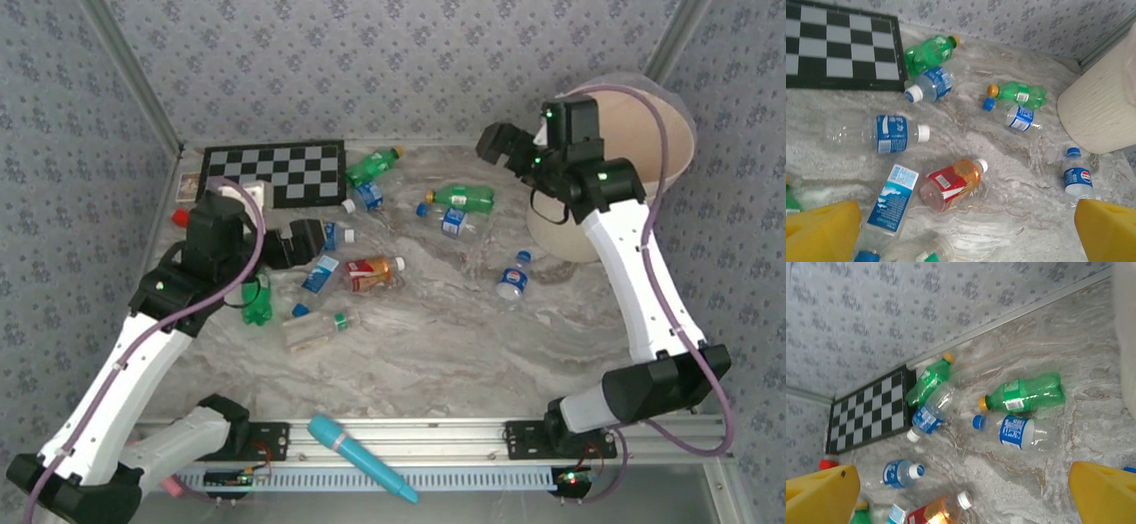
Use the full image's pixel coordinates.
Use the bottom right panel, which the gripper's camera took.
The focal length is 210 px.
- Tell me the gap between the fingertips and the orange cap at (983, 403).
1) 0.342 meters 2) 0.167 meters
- 1
